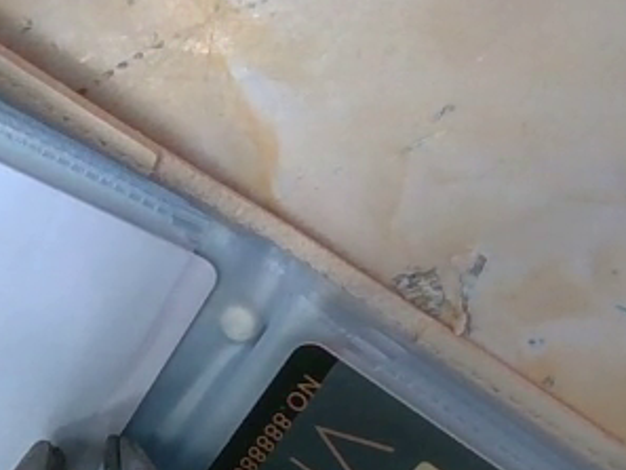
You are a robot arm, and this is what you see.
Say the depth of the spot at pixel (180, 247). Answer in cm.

Relative to the camera, the spot at pixel (180, 247) sits at a depth of 12.7 centimeters.

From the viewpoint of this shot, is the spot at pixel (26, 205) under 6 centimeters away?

No

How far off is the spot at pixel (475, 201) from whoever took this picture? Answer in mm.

From the viewpoint of this photo, the spot at pixel (475, 201) is 126 millimeters away.

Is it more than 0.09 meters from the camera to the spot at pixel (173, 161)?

Yes

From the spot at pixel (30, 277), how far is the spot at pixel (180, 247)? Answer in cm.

The distance from the spot at pixel (30, 277) to the spot at pixel (180, 247) is 2.3 centimeters.

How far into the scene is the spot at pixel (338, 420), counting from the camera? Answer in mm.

From the viewpoint of this photo, the spot at pixel (338, 420) is 126 millimeters away.

